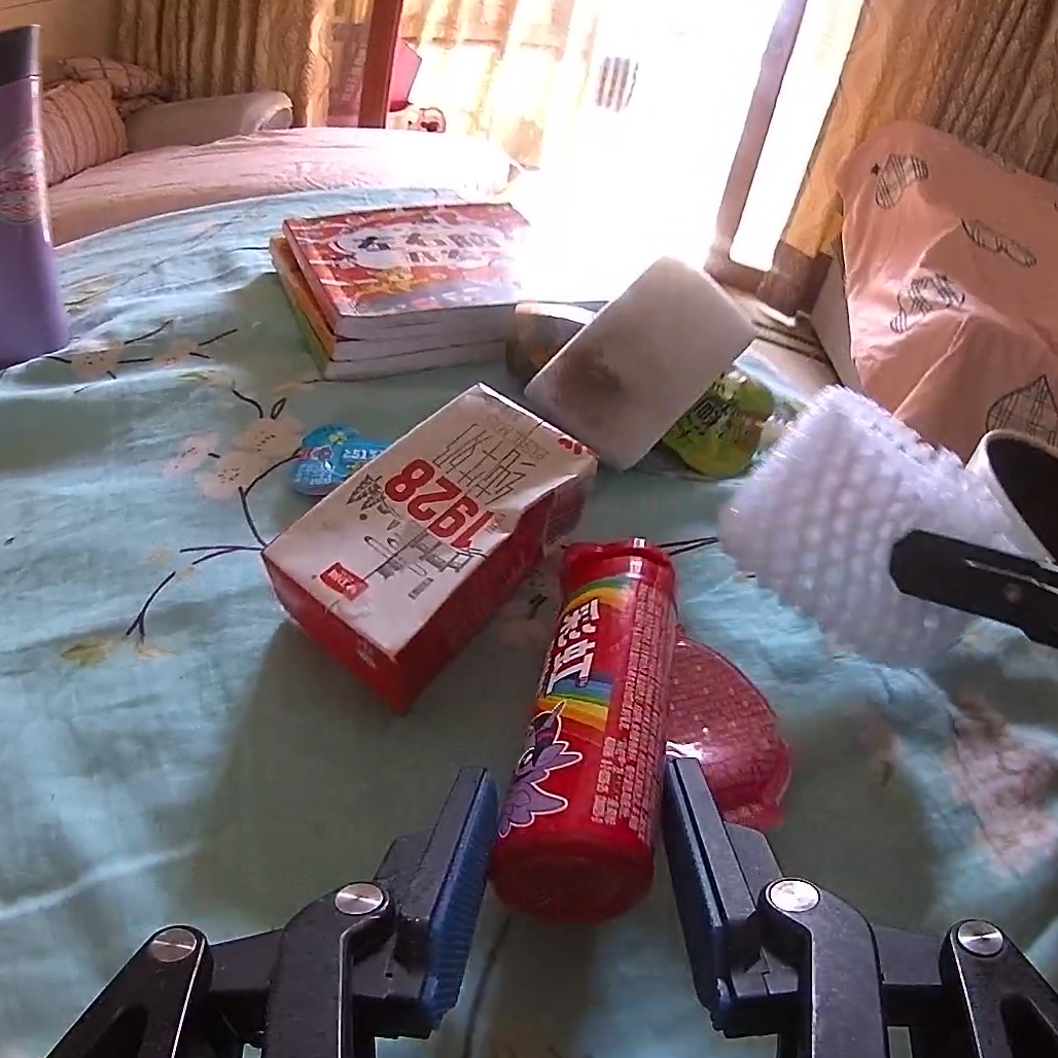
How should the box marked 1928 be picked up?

Gently, by its sides, without crushing it

Estimate how far from the lens the sleeve at (840, 520) is. Roughly is fine. Spell it out.

One hundred fifty-seven millimetres

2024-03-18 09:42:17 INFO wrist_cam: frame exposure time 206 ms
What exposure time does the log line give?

206 ms

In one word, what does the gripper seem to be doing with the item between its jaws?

Grasping

narrower than 52 millimetres, the red candy tube at (603, 685)? Yes or no?

Yes

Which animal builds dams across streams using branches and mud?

The beaver

Can you tell how far the teal floral bedspread at (37, 665) is from the camera? Roughly is fine. Spell it out.

One hundred thirty-seven millimetres

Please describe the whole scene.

A two-jawed gripper with blue pads reaches over a teal floral cloth, with a red rainbow-decorated tube between its jaws. Around it lie a red and white box, a stack of books, some shiny packets and a white bristly brush. Bright light comes in through a doorway behind, between patterned curtains.

